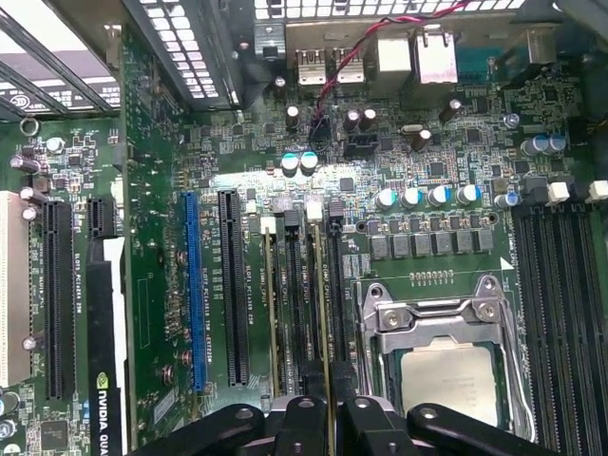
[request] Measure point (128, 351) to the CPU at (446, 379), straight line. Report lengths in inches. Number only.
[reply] 5.4
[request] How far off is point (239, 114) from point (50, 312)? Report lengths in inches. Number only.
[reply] 5.1
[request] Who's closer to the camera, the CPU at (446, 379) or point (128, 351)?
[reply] point (128, 351)
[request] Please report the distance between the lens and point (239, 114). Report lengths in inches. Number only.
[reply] 7.4
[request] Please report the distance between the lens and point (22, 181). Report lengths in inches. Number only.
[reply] 7.0
